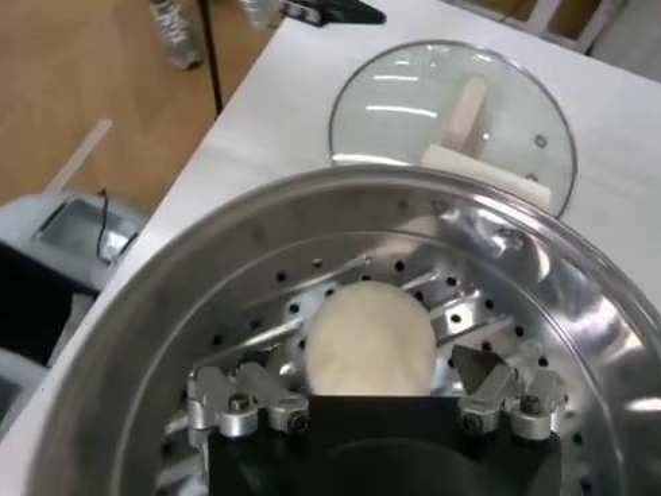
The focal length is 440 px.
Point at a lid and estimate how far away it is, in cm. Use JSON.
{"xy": [395, 100], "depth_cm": 51.6}
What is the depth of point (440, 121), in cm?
51.2
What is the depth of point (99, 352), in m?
0.20
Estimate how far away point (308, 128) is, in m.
0.50
